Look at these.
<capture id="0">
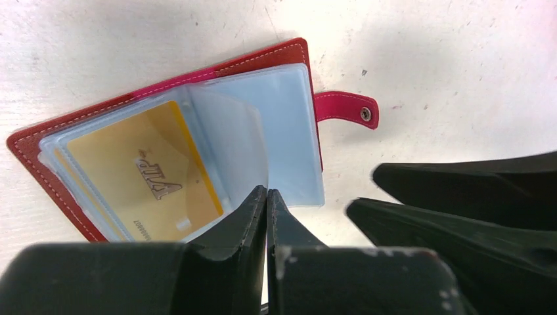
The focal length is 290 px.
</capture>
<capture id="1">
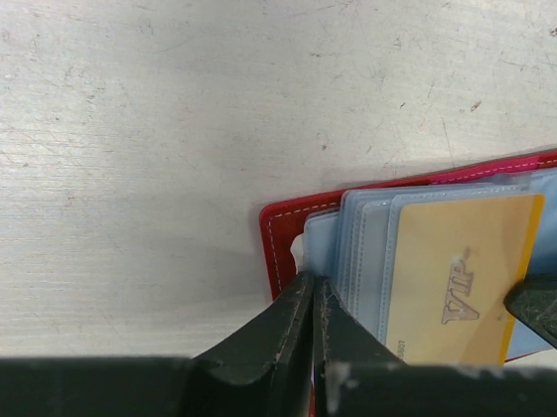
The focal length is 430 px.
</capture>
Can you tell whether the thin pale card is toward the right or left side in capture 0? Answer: left
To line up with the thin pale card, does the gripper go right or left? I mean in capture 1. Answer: right
